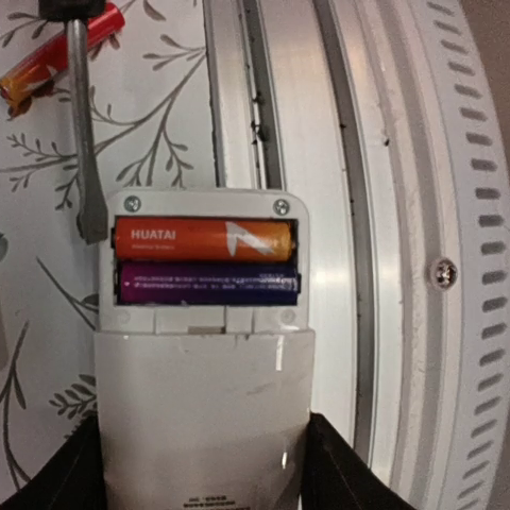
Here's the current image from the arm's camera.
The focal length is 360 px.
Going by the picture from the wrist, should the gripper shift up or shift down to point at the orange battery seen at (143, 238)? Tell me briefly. Nudge it up.
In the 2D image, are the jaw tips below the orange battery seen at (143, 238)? Yes.
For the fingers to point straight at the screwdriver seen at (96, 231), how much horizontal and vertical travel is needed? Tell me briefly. Slide 26 mm left and 55 mm up.
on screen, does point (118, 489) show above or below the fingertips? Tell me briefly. In the shot, point (118, 489) is below the fingertips.
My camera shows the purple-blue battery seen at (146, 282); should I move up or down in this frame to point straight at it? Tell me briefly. In the picture, up.
